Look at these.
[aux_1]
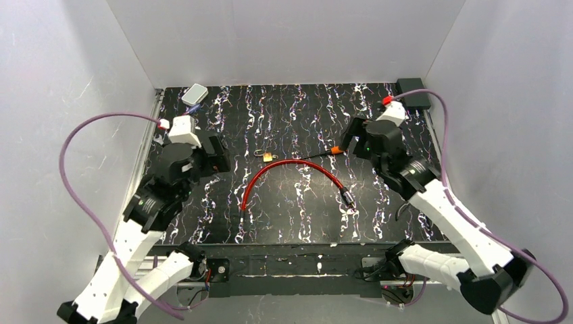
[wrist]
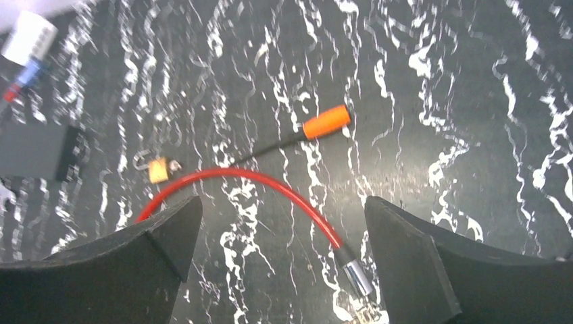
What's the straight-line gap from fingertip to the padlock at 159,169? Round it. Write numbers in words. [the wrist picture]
thirty-six centimetres
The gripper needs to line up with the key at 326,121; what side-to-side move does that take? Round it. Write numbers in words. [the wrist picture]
right by six centimetres
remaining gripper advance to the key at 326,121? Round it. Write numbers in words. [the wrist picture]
twenty-one centimetres
